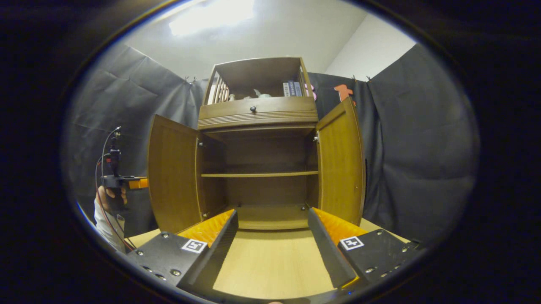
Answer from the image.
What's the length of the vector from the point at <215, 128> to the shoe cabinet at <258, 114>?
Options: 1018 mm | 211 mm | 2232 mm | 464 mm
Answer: 211 mm
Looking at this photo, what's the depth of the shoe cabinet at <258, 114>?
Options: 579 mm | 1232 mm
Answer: 579 mm
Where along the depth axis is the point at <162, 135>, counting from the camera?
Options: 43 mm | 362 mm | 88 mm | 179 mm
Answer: 362 mm
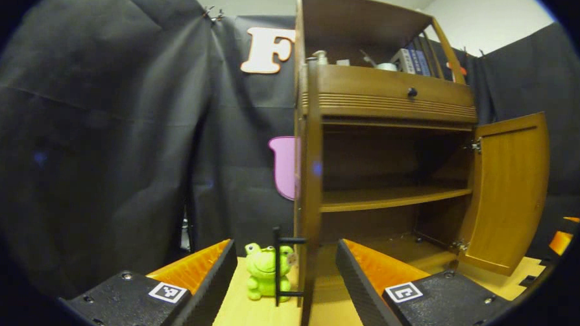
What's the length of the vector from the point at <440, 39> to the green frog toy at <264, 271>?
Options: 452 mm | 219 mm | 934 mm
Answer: 934 mm
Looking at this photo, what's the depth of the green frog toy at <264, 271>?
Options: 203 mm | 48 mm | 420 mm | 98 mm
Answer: 420 mm
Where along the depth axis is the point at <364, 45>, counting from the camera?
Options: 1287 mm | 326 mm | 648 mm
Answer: 648 mm
